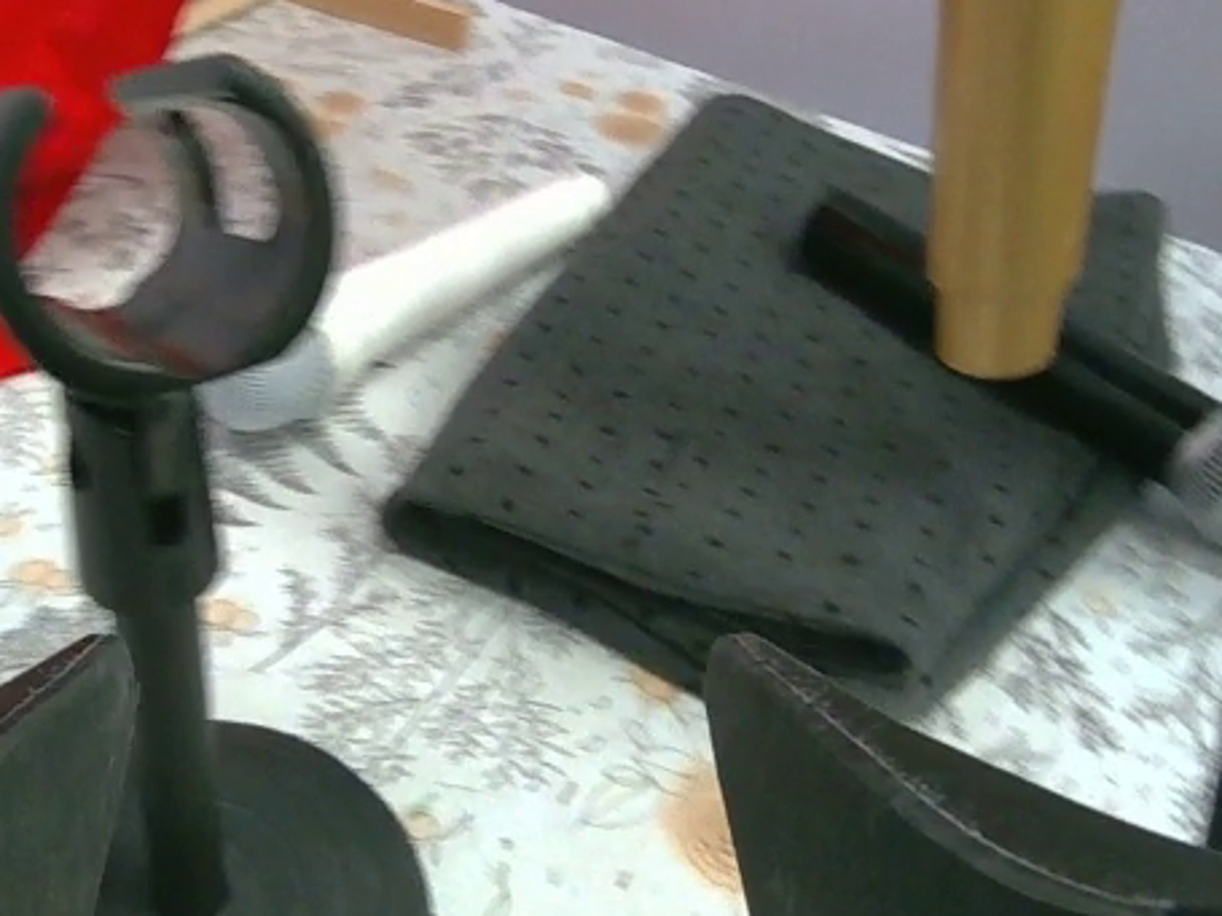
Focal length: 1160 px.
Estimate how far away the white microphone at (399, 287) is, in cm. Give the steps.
Physical size ≈ 3.5 cm
Endpoints: (380, 258), (430, 334)
Size in the image = sqrt((430 - 380)^2 + (334 - 258)^2) = 91 px
Depth = focal length * physical size / size in the image = 1160 * 3.5 / 91 = 44.6 cm
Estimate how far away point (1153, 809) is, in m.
0.332
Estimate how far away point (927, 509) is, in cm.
39.6
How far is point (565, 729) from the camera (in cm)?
33.3
